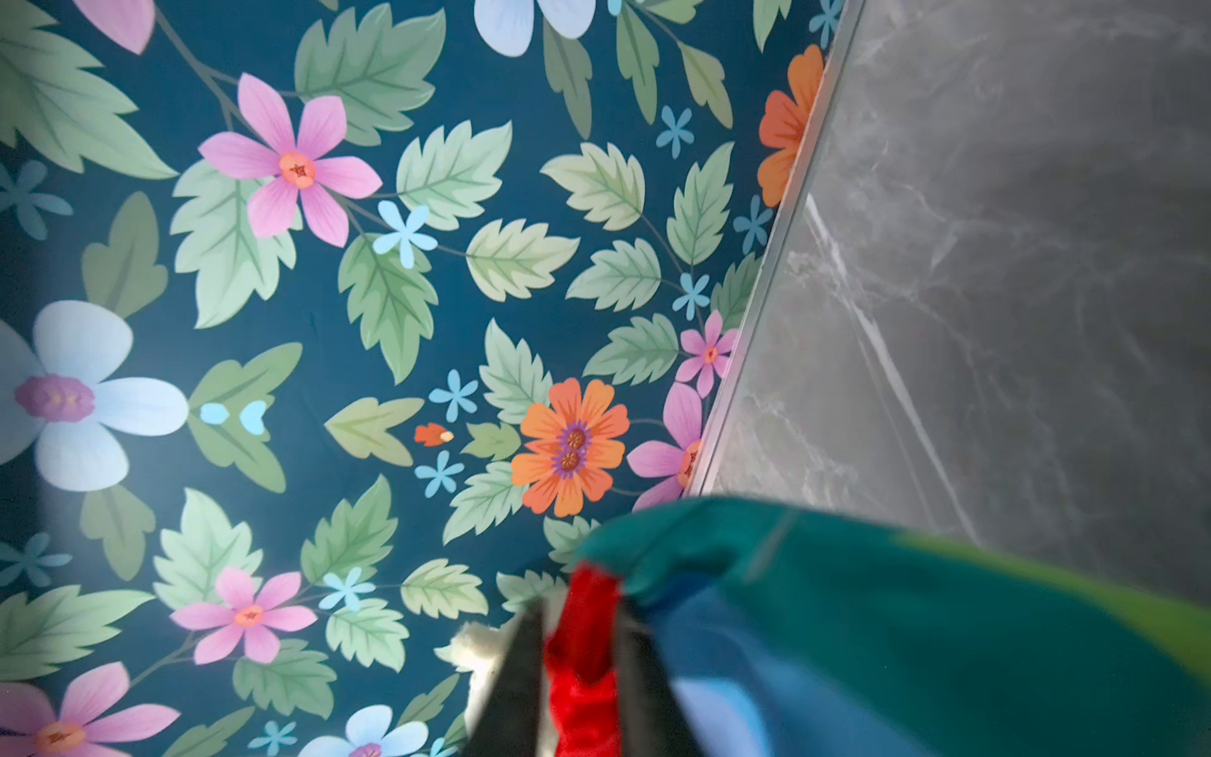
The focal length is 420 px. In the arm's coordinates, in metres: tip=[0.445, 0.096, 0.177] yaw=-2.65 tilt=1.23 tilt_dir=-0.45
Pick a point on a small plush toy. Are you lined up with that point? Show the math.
Small plush toy: pixel (481, 642)
Going straight down, the gripper lands at: (934, 594)
Offset right in the image ≈ -0.246 m
Offset up in the image ≈ -0.035 m
Image right, in the arm's axes = (cos(yaw), sin(yaw)) = (cos(-2.65), sin(-2.65)) = (-0.882, -0.472)
Image up, in the arm's axes = (-sin(yaw), cos(yaw)) = (0.472, -0.882)
Move = offset right × image right + offset up × image up = -0.246 × (-0.882, -0.472) + (-0.035) × (0.472, -0.882) = (0.200, 0.147) m
Target = tip + move = (0.445, 0.096) + (0.200, 0.147) = (0.645, 0.243) m
Length of the move = √(0.200² + 0.147²) = 0.248 m
Lined up (within 0.02 m)? 0.248 ≥ 0.02, so no
